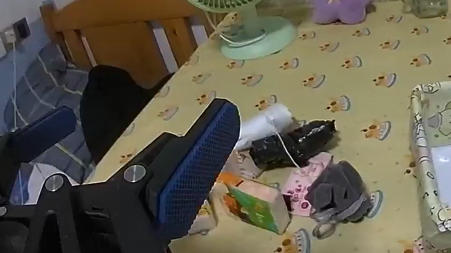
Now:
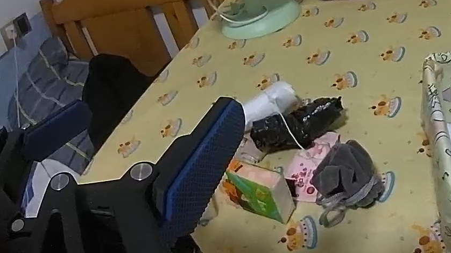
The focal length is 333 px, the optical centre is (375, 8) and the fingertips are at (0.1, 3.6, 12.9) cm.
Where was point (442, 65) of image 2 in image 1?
[428, 95]
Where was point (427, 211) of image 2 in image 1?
[411, 227]
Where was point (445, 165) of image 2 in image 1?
[426, 186]
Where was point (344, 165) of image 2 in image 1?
[337, 183]
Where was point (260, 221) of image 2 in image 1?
[257, 232]
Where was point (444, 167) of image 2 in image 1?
[425, 188]
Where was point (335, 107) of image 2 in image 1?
[328, 130]
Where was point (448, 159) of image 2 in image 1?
[429, 181]
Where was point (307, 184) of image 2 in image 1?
[301, 199]
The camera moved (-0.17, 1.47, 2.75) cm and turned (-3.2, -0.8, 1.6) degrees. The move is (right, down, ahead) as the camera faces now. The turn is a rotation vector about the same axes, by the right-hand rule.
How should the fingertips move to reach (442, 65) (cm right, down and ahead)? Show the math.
Match in image 1: (428, 95)
Lens distortion: small
Corrected for the turn = (428, 95) rotated by (3.2, 0.8, -1.6) degrees = (434, 74)
Disparity in y = 74 - 65 = 9 px, too small to triangulate
Depth by eye ≈ 30.1 cm
Right of the camera ≈ 6.2 cm
Down from the camera ≈ 5.3 cm
Offset = (right, down, depth) - fingertips = (6.2, 5.3, 30.1) - (0.1, 3.6, 12.9) = (6.1, 1.7, 17.2) cm
Between the fingers? no
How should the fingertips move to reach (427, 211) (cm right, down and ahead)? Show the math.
Match in image 1: (411, 227)
Lens distortion: too large to triangulate
Depth by eye ≈ 25.1 cm
Right of the camera ≈ 4.5 cm
Down from the camera ≈ 17.9 cm
Offset = (right, down, depth) - fingertips = (4.5, 17.9, 25.1) - (0.1, 3.6, 12.9) = (4.4, 14.3, 12.2) cm
Between the fingers? no
